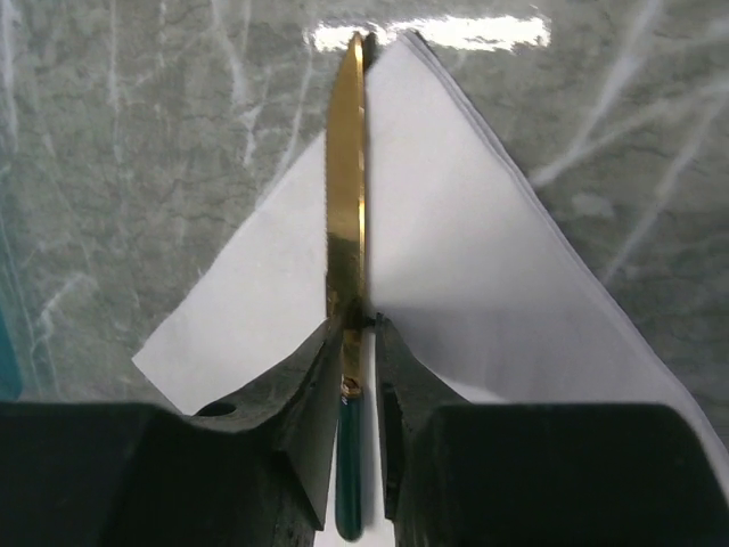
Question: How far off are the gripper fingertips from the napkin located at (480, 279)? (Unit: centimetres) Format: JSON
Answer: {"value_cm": 4.5}

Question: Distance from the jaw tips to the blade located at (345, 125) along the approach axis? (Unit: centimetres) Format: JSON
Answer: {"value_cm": 2.8}

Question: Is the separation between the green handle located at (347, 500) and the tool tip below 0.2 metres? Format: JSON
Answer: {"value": true}

